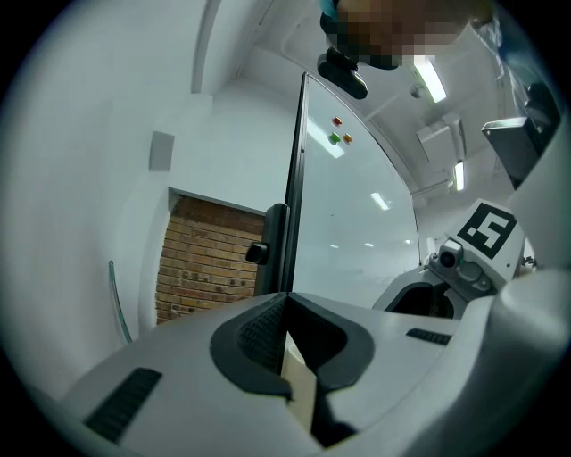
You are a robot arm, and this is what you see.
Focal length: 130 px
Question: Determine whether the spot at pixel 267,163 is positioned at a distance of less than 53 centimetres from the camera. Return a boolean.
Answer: False

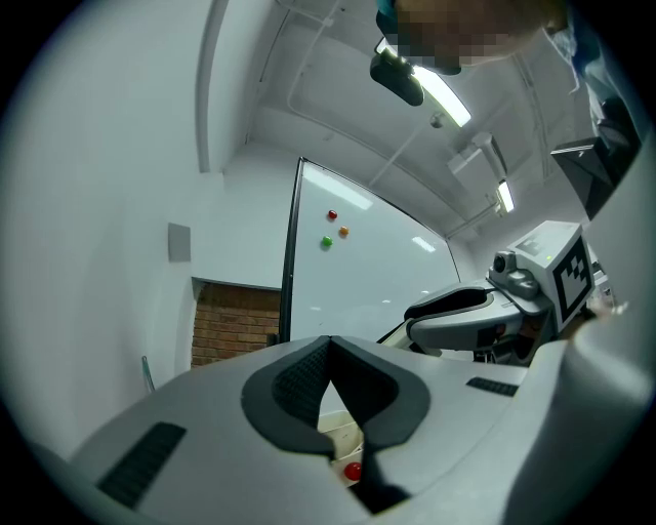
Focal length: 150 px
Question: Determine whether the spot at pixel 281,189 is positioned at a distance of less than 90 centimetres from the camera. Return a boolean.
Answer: False

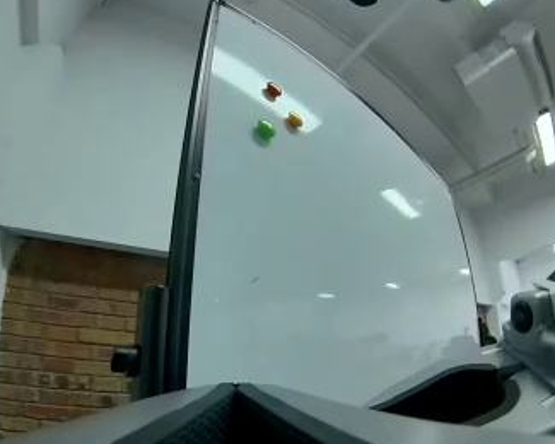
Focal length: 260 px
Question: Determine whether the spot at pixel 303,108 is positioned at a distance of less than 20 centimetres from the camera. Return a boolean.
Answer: False

